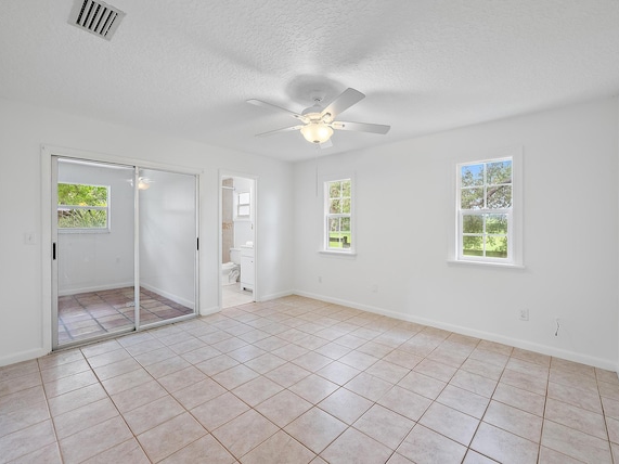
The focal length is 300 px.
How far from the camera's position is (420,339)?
11.4 feet

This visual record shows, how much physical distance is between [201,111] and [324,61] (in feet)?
5.34

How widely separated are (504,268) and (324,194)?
2.97 m

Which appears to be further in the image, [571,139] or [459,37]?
[571,139]

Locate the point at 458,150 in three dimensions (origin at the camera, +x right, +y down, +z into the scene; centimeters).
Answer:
(183, -101, 364)

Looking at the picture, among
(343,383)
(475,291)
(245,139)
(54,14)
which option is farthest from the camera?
(245,139)

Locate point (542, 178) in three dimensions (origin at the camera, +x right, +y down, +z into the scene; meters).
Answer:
(2.43, -0.56, 3.04)

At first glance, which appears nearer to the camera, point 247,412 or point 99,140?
point 247,412

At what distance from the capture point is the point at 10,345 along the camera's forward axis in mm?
3073

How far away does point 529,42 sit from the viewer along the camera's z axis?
6.36 ft

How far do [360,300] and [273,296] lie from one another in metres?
1.64

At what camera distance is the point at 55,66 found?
2428mm

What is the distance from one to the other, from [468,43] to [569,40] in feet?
2.10

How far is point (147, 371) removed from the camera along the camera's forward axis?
287 centimetres

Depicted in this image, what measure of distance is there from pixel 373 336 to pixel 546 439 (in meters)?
1.91

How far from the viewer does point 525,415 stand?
2.08m

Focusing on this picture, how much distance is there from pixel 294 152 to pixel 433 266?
278 centimetres

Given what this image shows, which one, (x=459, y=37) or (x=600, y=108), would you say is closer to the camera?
(x=459, y=37)

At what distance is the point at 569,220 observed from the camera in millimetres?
2889

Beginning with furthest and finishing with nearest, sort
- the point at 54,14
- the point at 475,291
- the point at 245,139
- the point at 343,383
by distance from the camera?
1. the point at 245,139
2. the point at 475,291
3. the point at 343,383
4. the point at 54,14

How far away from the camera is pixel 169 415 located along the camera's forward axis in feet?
7.21

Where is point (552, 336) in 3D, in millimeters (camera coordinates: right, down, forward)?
(2499, 1075, 2992)

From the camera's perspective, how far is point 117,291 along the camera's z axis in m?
3.98
